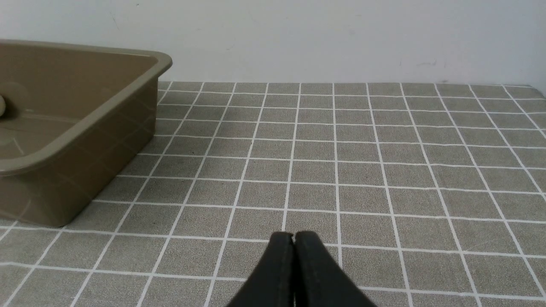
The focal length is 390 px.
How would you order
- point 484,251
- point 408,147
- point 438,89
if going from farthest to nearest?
point 438,89 → point 408,147 → point 484,251

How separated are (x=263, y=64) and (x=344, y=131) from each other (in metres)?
0.179

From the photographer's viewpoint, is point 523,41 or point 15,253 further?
point 523,41

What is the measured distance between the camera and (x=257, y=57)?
56.3 centimetres

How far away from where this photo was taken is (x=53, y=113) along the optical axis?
497mm

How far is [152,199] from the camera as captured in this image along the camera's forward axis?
0.375m

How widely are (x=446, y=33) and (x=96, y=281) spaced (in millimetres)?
502

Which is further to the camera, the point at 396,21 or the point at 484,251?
the point at 396,21

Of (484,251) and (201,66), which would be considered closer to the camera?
(484,251)

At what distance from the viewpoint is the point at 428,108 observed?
1.666 feet

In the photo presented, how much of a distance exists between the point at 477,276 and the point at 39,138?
48.5 centimetres

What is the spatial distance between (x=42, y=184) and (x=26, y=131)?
0.737 feet

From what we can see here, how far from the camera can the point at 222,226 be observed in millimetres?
344

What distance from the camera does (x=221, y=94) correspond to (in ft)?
1.827

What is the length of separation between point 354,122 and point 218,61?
8.93 inches

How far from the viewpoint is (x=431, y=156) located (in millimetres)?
421

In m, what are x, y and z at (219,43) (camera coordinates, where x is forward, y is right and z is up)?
(0.555, -0.089, 0.167)

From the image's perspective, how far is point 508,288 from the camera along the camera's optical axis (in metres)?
0.286

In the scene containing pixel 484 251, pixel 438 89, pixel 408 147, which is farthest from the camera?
pixel 438 89

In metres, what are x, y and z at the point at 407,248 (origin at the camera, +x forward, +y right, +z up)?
(0.319, 0.104, -0.073)

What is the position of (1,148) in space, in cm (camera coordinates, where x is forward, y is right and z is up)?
(44.7, -32.3, 1.4)

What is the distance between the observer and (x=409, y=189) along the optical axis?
14.92 inches

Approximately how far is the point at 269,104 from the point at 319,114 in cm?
7.2
